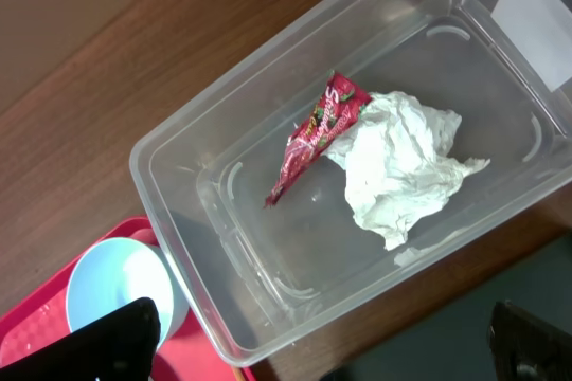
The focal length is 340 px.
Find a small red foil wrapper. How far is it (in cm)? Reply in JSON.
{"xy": [334, 115], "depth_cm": 30.0}
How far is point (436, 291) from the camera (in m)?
0.302
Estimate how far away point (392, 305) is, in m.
0.308
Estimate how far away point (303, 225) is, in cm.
32.9
